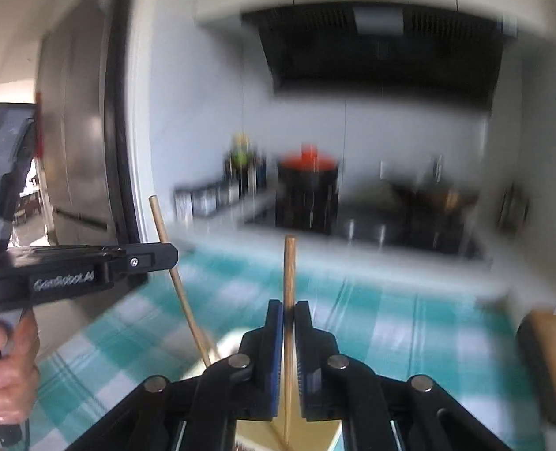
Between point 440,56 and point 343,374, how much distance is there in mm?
1016

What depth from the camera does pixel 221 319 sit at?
51.1 cm

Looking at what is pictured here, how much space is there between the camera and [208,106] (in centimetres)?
96.9

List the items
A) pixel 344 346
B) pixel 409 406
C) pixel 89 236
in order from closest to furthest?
1. pixel 409 406
2. pixel 344 346
3. pixel 89 236

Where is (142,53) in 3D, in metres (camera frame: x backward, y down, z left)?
(-0.604, -0.508, 0.399)

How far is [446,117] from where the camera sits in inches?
34.13

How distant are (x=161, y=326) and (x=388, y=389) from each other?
1.680 feet

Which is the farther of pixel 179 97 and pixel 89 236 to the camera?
pixel 89 236

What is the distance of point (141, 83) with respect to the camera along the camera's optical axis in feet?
2.098

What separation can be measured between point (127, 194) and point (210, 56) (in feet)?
2.024

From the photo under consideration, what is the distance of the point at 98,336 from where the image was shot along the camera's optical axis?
0.425 metres

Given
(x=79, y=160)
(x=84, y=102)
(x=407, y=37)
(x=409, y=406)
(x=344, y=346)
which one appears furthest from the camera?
(x=79, y=160)

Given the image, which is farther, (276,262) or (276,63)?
(276,63)

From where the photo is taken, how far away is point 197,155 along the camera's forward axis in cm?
96.8

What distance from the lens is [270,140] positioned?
1.200m

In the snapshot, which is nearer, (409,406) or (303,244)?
(409,406)

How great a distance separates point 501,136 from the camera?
2.566 feet

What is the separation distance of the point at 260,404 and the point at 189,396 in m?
0.022

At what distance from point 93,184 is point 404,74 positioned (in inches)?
47.36

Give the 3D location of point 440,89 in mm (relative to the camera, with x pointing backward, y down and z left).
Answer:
(-754, -495, -575)

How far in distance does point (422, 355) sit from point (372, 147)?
0.856 metres

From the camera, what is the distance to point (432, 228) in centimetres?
72.3

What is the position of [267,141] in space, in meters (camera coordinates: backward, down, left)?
(-1.205, -0.387, 0.049)
